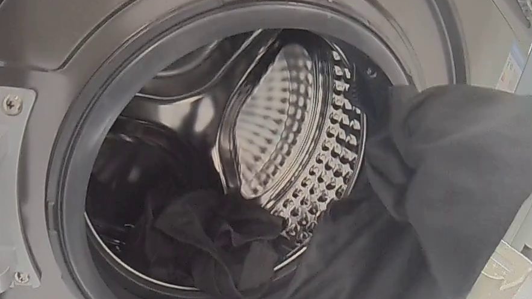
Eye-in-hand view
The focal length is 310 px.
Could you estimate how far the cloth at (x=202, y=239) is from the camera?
35 cm.
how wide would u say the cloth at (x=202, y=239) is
18 cm.
